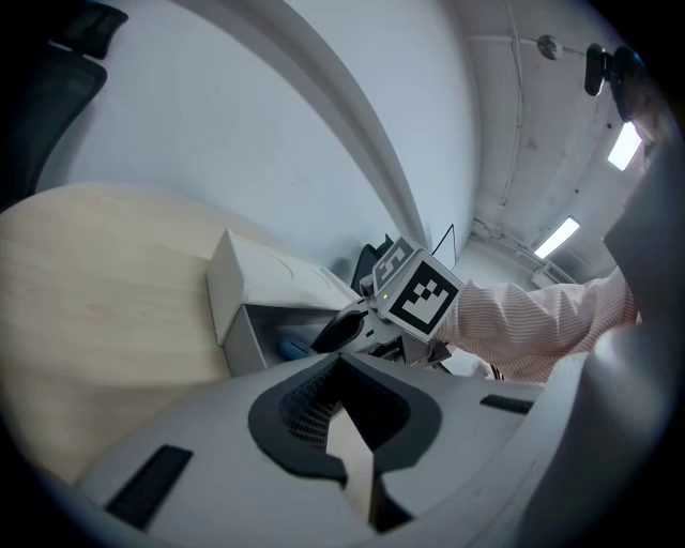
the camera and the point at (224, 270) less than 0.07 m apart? no
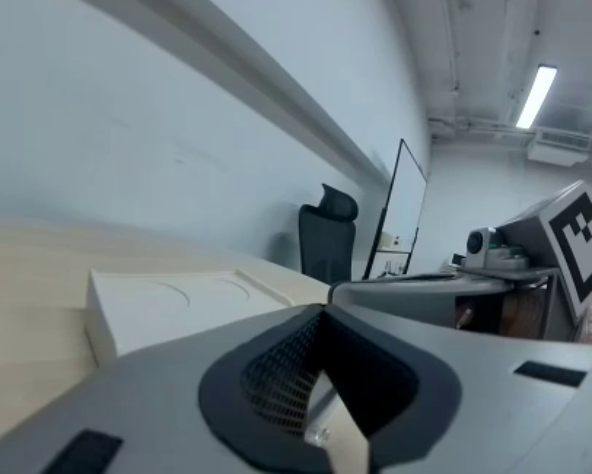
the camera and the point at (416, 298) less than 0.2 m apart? yes
